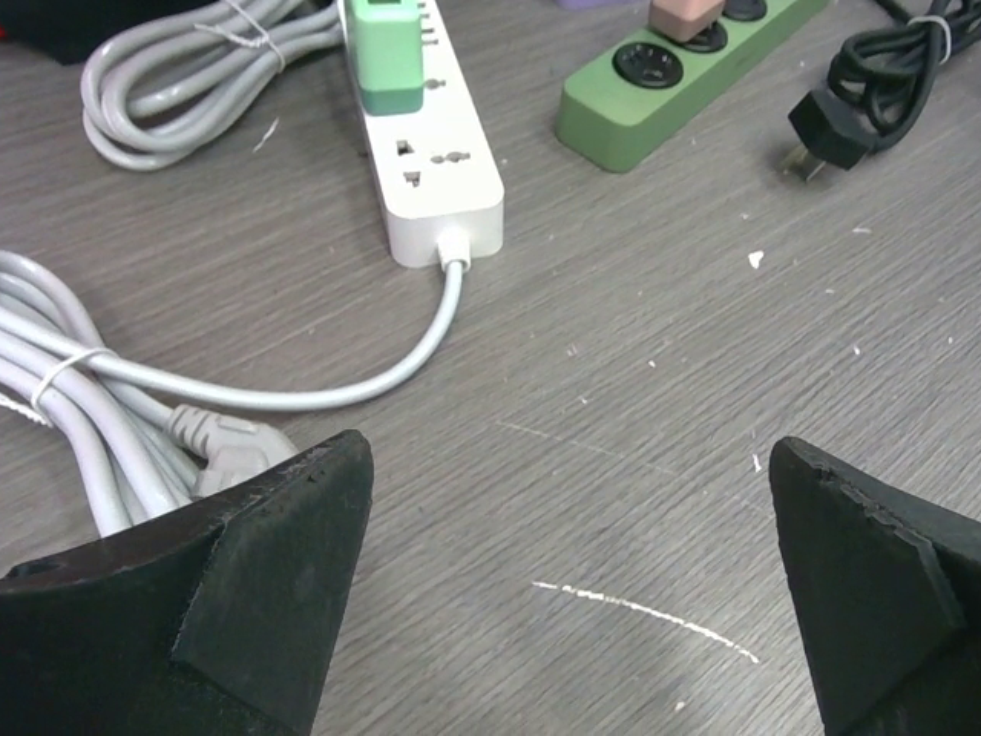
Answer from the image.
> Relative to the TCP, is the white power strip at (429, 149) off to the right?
No.
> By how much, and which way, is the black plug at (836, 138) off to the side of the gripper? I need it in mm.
123 millimetres to the right.
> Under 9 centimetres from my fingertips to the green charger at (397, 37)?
No.
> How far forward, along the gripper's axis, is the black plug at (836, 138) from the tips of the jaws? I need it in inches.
8.0 inches.
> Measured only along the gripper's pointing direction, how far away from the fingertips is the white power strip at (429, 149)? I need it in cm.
17.0 centimetres.
